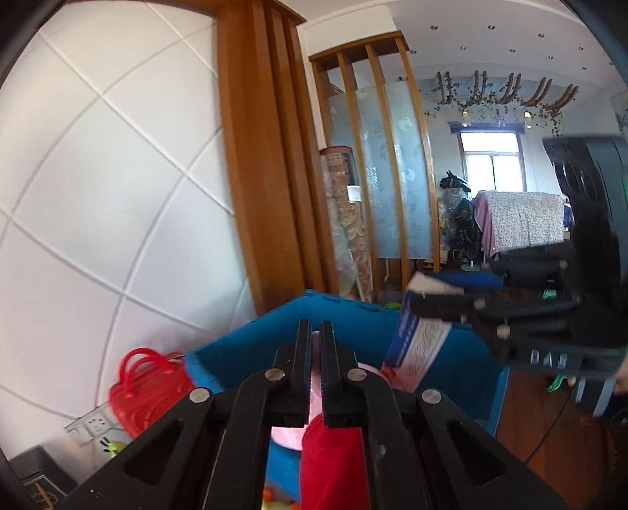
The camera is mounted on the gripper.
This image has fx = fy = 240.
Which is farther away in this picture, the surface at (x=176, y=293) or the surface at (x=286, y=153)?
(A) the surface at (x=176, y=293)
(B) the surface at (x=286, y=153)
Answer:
(B)
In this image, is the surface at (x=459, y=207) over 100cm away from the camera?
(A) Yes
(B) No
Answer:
(A)
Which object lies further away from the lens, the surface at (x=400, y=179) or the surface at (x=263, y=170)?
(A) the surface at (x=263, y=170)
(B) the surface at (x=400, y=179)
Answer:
(B)
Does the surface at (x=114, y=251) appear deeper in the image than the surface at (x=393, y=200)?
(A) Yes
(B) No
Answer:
(B)
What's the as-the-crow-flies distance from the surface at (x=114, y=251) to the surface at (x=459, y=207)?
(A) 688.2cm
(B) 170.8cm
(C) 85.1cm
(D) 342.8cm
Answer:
(D)
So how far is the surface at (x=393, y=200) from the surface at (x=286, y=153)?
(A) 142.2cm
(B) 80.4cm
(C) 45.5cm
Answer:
(B)
